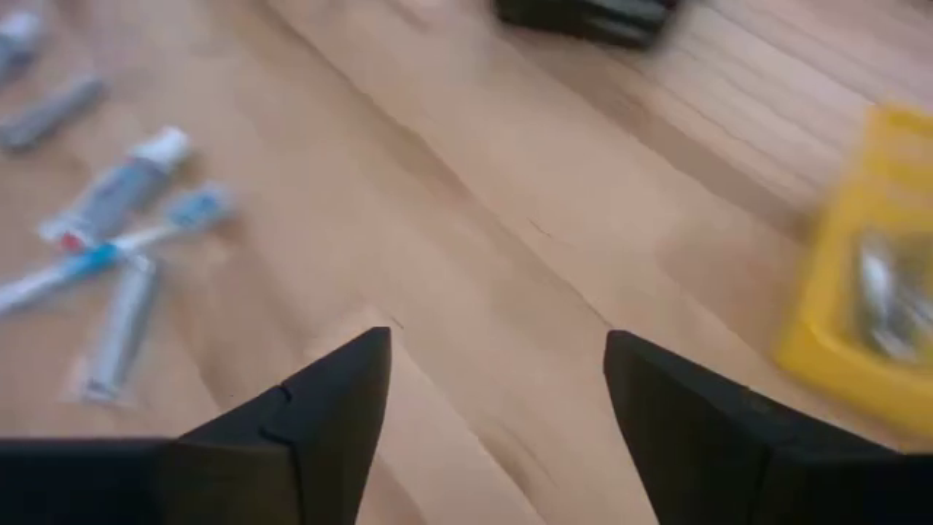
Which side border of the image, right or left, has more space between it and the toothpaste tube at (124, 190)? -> right
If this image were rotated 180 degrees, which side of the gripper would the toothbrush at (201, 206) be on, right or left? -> right
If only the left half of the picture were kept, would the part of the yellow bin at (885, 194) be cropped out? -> yes
